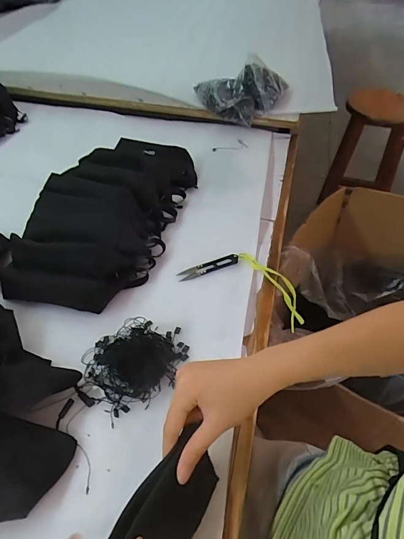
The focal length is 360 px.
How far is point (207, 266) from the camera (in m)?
0.584
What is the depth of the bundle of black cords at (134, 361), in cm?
47.0
